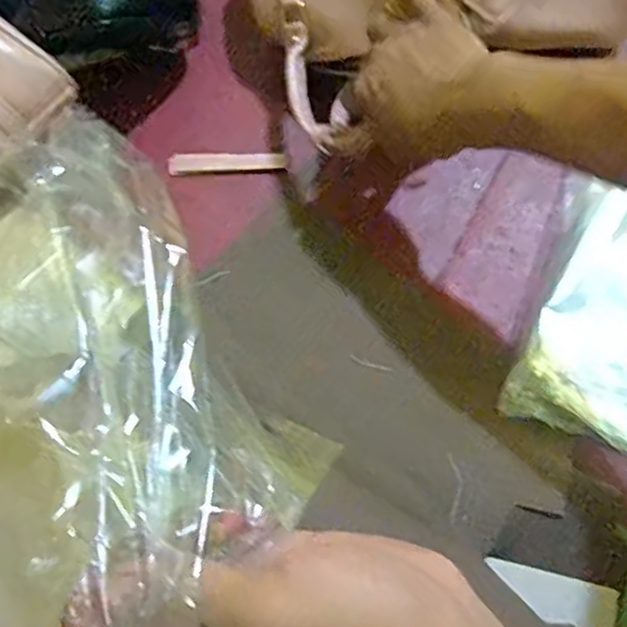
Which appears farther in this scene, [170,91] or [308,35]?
[170,91]

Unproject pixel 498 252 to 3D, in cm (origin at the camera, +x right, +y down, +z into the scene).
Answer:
(16.0, -5.1, 58.6)

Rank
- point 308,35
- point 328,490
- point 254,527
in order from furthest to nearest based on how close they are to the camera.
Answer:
point 308,35 > point 328,490 > point 254,527

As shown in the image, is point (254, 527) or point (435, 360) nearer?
point (254, 527)

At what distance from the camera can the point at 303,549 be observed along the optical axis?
0.709ft

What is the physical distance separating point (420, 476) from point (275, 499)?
0.21 metres

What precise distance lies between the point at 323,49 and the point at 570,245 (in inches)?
10.31

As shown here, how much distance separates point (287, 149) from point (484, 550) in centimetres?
37.5

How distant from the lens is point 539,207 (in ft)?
1.94

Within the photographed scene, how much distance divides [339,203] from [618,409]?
0.927ft

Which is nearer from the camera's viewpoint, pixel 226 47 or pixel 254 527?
pixel 254 527

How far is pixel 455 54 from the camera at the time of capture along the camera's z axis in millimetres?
447

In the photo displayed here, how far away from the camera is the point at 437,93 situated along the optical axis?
432 mm

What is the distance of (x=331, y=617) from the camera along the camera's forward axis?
196mm

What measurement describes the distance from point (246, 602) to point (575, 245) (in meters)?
0.46

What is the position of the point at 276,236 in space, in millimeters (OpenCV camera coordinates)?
(-28, -64, 588)

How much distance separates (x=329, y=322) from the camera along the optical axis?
1.792 feet

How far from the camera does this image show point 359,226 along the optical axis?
1.953 feet

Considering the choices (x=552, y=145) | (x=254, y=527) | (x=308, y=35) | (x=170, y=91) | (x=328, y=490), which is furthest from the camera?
(x=170, y=91)

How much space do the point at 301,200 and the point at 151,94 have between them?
0.17 meters

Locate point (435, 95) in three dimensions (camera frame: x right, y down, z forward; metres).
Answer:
(0.078, -0.135, 0.433)

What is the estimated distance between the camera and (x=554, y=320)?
53.8 cm

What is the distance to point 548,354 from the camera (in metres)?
0.53
